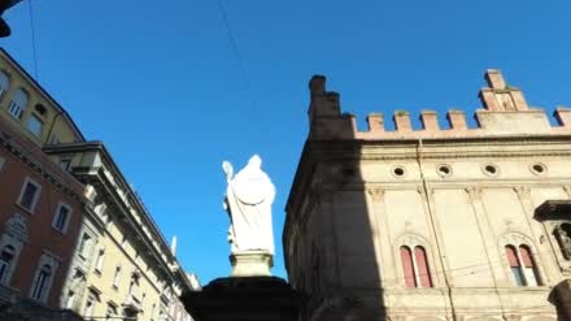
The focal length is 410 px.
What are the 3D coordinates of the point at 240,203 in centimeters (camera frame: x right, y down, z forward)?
(-99, 95, 890)

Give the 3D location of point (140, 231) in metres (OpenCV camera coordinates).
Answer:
(-11.66, 5.77, 32.05)

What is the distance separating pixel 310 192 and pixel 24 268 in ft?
49.2

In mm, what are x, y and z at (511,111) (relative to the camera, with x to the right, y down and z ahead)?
(12416, -2673, 22945)

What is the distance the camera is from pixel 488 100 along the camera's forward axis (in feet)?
77.3

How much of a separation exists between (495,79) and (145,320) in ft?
103

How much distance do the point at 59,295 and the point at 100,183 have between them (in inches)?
294

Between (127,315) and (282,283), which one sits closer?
(282,283)

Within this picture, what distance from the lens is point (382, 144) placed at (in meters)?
21.3

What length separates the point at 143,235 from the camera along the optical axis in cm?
3262

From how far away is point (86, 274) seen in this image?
24270 mm

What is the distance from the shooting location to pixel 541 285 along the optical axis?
17755mm

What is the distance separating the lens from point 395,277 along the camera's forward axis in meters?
17.7

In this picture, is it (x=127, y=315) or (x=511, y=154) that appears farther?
(x=127, y=315)

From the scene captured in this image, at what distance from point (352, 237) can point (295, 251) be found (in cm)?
967

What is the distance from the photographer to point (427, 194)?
65.9 ft

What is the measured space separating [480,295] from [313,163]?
9.51 meters

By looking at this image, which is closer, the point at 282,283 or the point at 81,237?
the point at 282,283

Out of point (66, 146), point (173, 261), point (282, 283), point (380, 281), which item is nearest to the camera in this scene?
point (282, 283)

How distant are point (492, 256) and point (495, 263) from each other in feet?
0.98

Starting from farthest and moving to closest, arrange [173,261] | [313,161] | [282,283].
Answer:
[173,261] > [313,161] > [282,283]

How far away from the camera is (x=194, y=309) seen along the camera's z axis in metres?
6.61

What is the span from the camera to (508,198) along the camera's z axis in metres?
20.0
